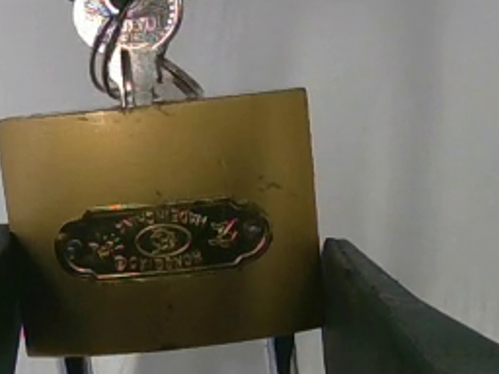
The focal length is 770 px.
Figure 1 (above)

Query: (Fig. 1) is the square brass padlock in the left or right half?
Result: left
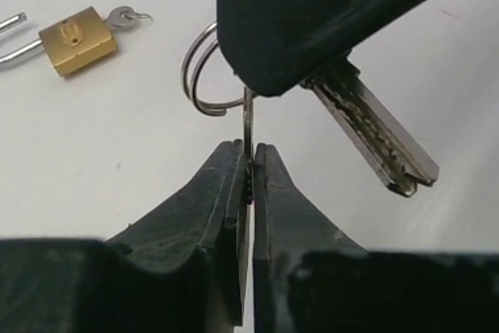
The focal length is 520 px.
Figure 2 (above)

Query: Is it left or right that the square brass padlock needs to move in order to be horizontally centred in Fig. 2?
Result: right
